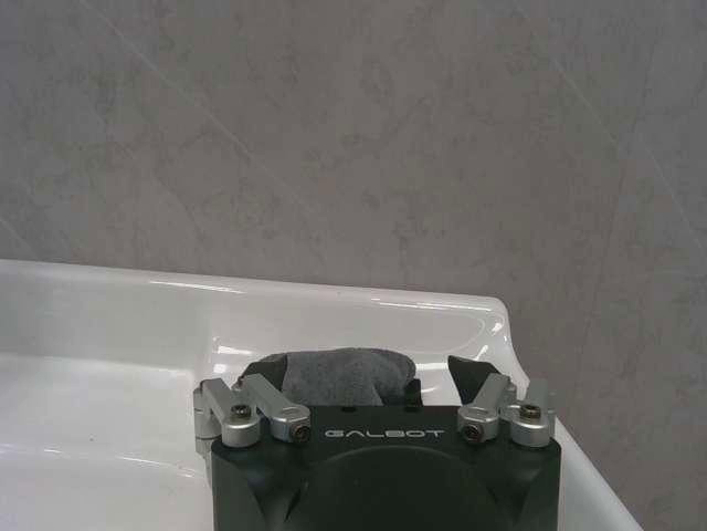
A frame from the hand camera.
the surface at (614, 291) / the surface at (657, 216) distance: 7 centimeters.
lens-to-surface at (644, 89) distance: 30 centimeters.
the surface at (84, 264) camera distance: 34 centimeters.
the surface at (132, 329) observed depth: 32 centimeters.
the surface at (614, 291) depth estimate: 34 centimeters.
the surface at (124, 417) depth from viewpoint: 28 centimeters.
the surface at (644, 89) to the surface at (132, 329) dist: 41 centimeters.
